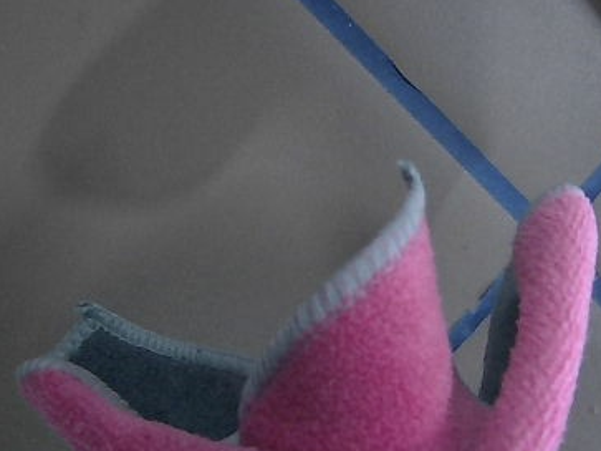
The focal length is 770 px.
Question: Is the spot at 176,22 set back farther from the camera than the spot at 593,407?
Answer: nope

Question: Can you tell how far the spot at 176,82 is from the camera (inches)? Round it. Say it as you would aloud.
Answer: eleven inches

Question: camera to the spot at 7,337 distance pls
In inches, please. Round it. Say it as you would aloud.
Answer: twelve inches

